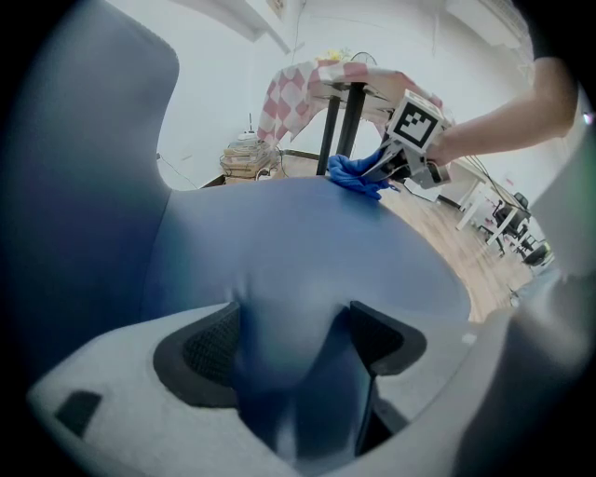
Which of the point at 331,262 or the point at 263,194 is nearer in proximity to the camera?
the point at 331,262

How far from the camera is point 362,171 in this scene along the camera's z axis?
0.250m

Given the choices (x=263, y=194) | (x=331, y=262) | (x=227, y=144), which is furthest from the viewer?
(x=227, y=144)

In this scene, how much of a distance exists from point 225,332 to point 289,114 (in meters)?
0.638

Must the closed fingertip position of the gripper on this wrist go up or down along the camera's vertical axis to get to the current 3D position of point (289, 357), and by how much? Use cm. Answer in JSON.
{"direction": "down", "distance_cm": 3.0}

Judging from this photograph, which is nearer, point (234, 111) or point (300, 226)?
point (300, 226)

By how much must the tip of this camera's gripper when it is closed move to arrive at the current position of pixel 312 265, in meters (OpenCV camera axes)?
(0.007, -0.025, 0.024)

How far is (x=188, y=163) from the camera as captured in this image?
71.9 centimetres

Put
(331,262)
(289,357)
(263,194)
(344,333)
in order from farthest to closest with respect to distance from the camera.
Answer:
1. (263,194)
2. (331,262)
3. (344,333)
4. (289,357)

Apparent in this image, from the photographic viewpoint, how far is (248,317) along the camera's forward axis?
10.0 centimetres

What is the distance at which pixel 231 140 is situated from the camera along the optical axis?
103.9cm

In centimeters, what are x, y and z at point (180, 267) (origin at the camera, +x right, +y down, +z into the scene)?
(-11.5, 3.2, 11.2)

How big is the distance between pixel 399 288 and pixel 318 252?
0.096m

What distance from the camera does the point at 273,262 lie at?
13.2 cm

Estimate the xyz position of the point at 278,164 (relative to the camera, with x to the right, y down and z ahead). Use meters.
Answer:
(-0.180, -0.704, 1.287)

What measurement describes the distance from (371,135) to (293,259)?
233.1 cm

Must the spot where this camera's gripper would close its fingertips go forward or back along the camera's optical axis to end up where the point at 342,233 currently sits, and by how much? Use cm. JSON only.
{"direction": "forward", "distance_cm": 6.4}

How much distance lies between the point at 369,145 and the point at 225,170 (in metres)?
1.948

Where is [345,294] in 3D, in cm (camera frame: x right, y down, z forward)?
(4.2, 5.2, 11.5)

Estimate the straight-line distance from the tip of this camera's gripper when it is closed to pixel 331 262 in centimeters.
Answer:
4.8

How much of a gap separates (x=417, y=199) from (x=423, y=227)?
0.780 m

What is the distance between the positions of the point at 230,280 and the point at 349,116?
2.422 feet

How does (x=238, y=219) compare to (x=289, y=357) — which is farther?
(x=238, y=219)

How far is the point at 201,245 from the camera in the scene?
0.440ft

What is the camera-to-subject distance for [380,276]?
0.433 ft

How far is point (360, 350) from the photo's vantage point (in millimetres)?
67

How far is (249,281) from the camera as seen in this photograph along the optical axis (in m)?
0.114
